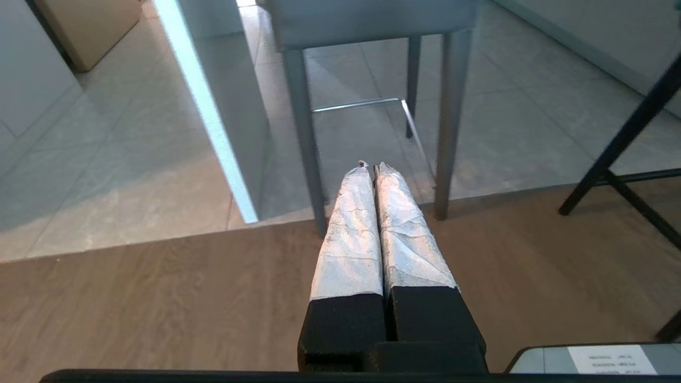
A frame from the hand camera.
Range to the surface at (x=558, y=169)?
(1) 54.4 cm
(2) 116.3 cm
(2)

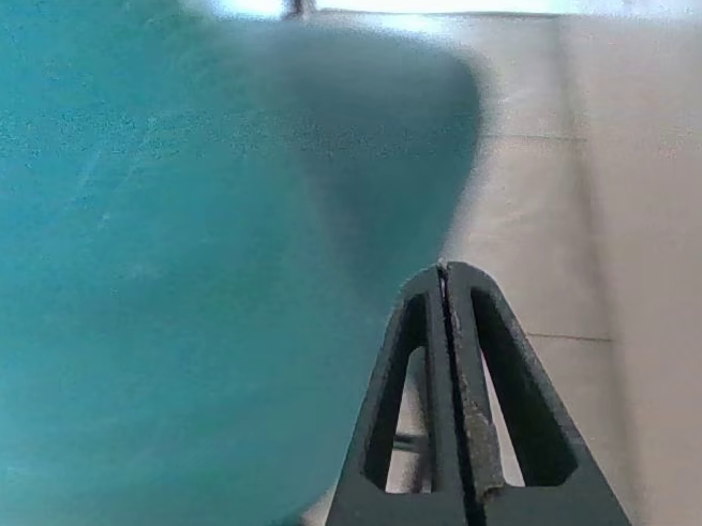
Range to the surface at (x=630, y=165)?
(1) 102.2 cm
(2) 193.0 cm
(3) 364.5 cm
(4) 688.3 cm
(1)

